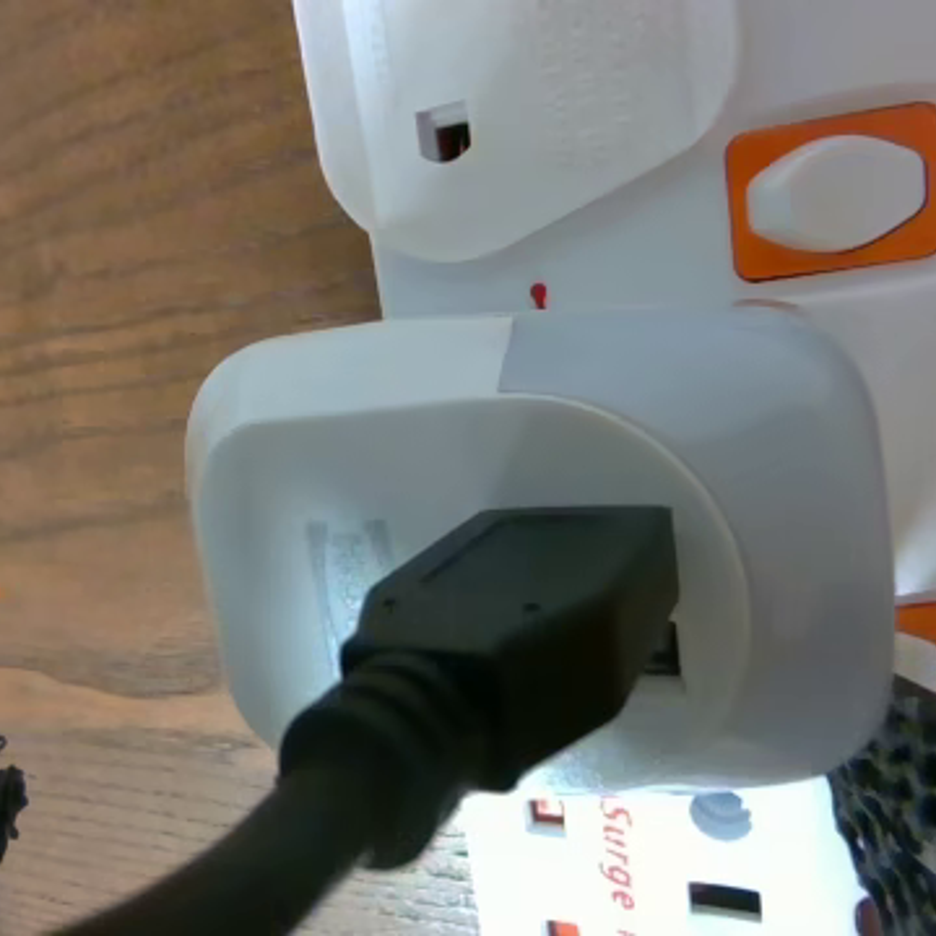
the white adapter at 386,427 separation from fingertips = 43 millimetres
